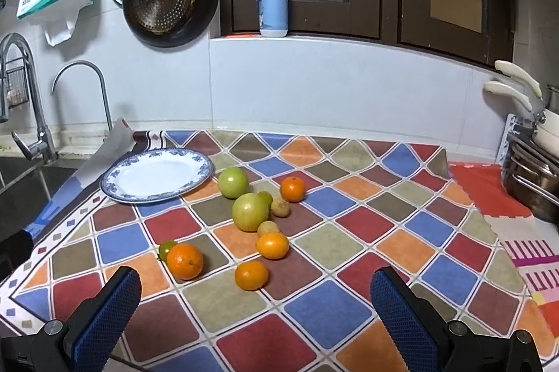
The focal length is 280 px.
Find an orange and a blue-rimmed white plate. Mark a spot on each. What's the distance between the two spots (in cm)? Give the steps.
Orange: pixel (252, 275), depth ≈ 27.9 cm
Blue-rimmed white plate: pixel (158, 175), depth ≈ 51.8 cm
Difference across the image ≈ 21.7 cm
Depth difference = 51.8 - 27.9 = 23.9 cm
Distance = √(difference across the image² + depth difference²) = √(21.7² + 23.9²) = 32.3 cm
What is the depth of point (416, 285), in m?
0.276
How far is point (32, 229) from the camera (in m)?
0.382
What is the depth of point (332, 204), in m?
0.431
